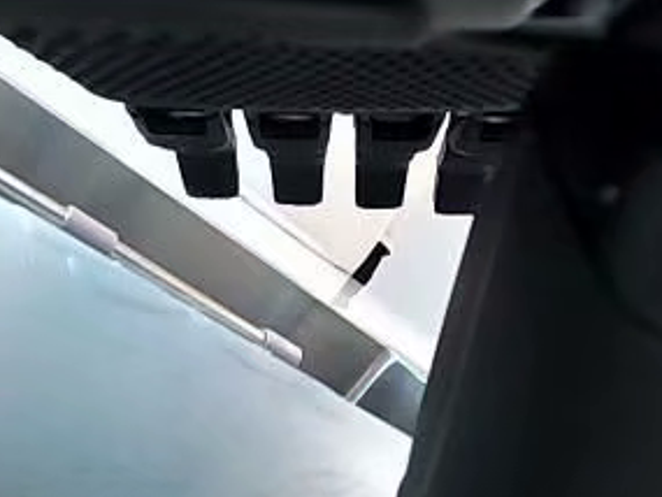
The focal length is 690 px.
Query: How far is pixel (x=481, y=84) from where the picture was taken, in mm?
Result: Roughly 72 millimetres
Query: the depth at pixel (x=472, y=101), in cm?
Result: Roughly 7.7 centimetres
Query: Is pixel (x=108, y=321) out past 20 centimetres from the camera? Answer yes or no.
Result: No
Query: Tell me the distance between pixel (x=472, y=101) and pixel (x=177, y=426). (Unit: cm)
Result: Roughly 7.9 centimetres
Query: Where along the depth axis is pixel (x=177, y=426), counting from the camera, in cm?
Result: Roughly 12.3 centimetres
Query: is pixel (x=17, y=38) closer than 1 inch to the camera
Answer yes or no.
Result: No
